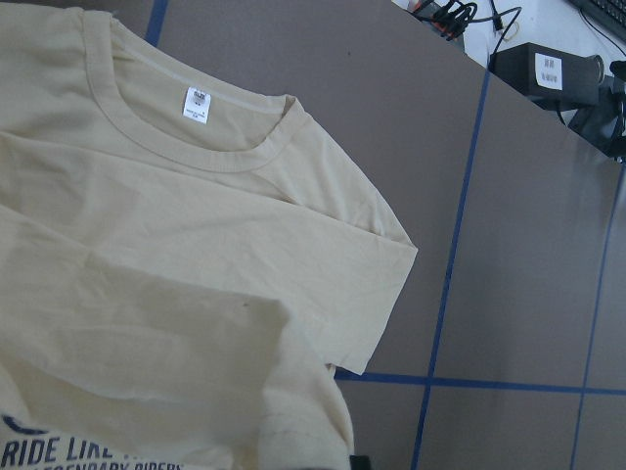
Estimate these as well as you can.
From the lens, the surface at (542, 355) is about 70 centimetres away.
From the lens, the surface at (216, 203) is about 39 centimetres away.
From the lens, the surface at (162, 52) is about 36 centimetres away.
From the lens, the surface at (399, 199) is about 51 centimetres away.
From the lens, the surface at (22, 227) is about 28 centimetres away.
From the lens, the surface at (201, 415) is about 23 centimetres away.
